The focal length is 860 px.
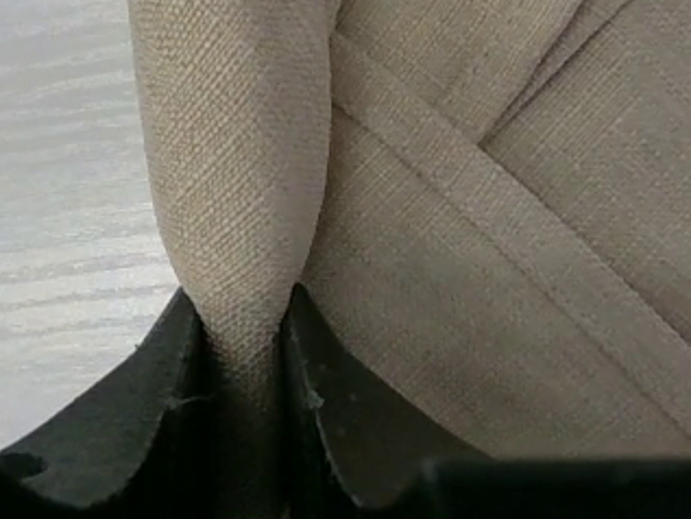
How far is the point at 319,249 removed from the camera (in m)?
0.152

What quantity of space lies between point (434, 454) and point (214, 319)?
51mm

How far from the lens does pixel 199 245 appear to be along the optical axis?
0.419 ft

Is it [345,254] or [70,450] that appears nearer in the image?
[70,450]

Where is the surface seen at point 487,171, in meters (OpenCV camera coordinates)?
(0.023, -0.015, 0.145)

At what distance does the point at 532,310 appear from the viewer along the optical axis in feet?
0.498

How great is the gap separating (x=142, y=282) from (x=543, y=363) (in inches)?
2.90

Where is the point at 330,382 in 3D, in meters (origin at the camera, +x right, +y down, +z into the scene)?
(-0.002, 0.016, 0.112)

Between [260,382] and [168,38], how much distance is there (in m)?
0.054

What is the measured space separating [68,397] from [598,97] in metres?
0.112

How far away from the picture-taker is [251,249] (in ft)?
0.420

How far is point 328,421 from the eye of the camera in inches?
3.84

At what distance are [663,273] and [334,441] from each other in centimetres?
8.2

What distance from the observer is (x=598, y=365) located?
0.502ft

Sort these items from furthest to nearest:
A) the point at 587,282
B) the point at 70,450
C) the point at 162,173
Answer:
the point at 587,282, the point at 162,173, the point at 70,450

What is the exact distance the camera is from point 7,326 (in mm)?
162

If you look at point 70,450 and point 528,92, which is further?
point 528,92

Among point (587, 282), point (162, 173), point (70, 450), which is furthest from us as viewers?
point (587, 282)

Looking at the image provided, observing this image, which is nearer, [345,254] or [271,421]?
[271,421]

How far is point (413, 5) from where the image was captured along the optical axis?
14.5 centimetres

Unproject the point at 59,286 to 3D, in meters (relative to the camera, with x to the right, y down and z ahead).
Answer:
(-0.055, 0.005, 0.160)

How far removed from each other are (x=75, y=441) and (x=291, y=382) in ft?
0.137

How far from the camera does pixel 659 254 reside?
5.91 inches
